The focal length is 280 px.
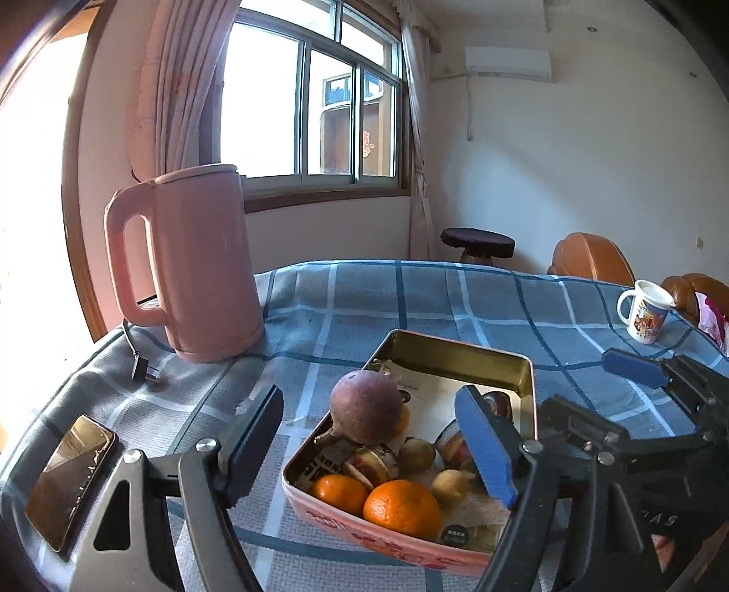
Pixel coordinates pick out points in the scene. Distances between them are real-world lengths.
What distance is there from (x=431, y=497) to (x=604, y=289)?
55.3cm

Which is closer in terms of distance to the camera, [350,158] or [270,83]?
[270,83]

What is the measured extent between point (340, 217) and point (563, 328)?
146.6 cm

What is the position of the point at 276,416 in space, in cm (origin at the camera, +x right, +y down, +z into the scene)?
(-3.9, 4.4, 11.0)

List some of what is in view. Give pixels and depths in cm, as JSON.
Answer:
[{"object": "purple passion fruit", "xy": [367, 405], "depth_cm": 15.9}, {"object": "checked cloth", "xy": [346, 292], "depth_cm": 41.7}, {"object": "tin", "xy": [524, 387], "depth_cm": 23.8}]

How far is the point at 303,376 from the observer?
28.6 centimetres

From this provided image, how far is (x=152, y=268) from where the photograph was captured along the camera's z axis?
0.25 metres

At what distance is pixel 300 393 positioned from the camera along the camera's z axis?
266 millimetres

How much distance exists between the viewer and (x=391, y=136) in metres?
2.03

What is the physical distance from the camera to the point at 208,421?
212mm

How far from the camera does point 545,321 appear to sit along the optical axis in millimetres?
392

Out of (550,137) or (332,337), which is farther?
(550,137)

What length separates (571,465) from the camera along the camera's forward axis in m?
0.06

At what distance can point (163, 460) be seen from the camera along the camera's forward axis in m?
0.07

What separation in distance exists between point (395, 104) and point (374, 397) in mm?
2511

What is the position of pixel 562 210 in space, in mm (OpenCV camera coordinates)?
(1717, -911, 1894)

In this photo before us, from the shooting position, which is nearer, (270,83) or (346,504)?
(346,504)

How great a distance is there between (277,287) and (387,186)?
6.364ft
